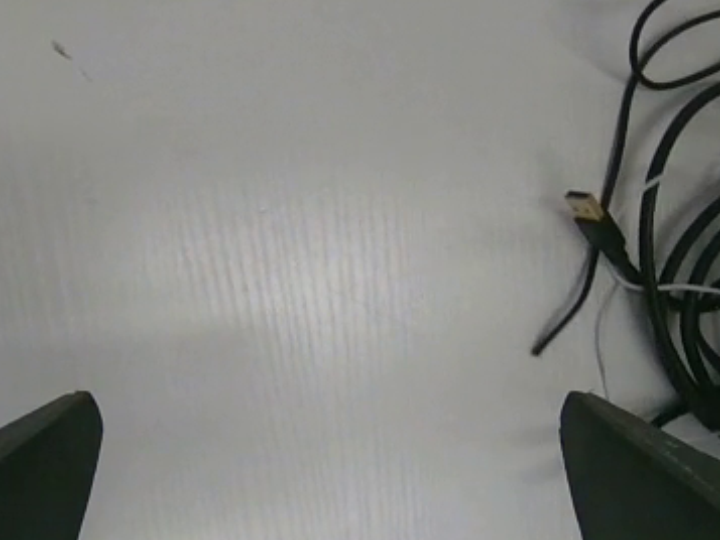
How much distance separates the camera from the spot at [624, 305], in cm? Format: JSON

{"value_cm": 34.2}

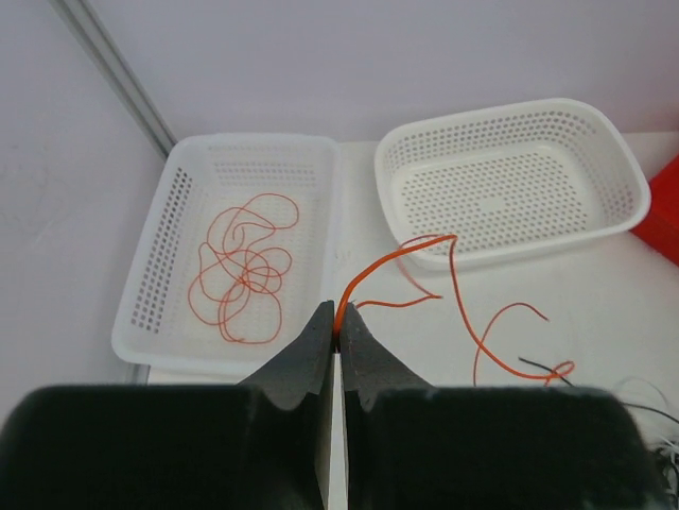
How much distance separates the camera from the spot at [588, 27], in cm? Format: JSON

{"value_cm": 53.4}

